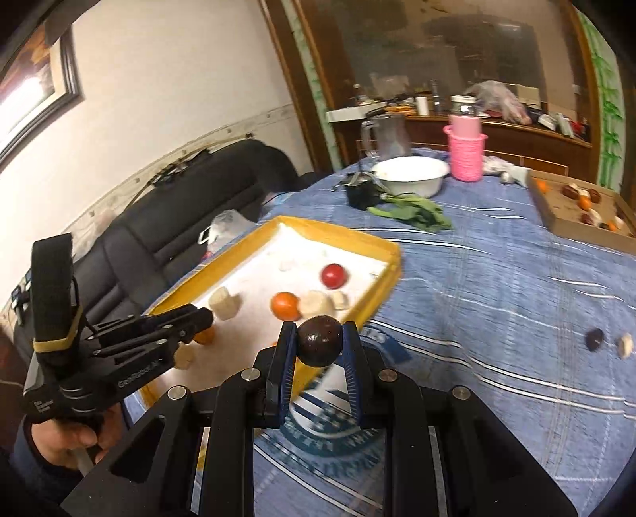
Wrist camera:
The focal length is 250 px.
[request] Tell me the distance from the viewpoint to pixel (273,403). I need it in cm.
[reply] 6.5 cm
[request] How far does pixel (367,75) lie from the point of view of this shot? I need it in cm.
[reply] 96.7 cm
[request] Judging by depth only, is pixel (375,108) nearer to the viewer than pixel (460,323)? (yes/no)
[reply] no
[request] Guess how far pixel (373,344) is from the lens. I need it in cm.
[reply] 22.1 cm
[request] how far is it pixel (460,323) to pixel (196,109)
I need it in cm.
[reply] 144.7 cm
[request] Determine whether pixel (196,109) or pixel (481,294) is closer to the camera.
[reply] pixel (481,294)
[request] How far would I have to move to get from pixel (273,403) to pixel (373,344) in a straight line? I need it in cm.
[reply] 17.4 cm
